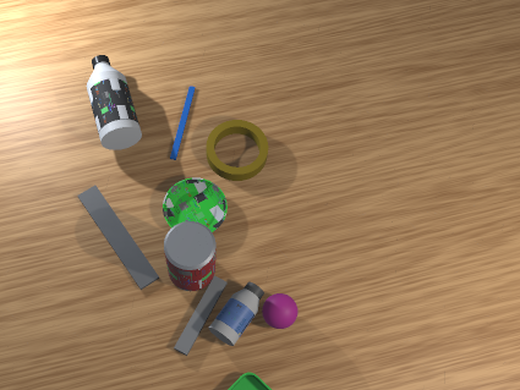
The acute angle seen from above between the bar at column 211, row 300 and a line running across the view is 63°.
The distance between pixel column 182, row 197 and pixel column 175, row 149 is 88 mm.
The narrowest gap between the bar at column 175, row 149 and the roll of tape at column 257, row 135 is 45 mm.
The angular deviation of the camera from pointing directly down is 25°.
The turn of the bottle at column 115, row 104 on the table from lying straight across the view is 72°.
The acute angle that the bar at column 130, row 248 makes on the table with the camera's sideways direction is 54°.
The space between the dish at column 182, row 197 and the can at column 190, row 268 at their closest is 10 mm.
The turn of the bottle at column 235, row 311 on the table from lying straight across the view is 56°.
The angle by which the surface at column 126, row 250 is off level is 0°.
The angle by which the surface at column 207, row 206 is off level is 1°.
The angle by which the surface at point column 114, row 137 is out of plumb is 1°.
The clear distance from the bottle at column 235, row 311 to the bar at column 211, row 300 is 13 mm.
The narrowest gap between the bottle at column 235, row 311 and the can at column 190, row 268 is 42 mm.
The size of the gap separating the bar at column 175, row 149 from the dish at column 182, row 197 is 50 mm.
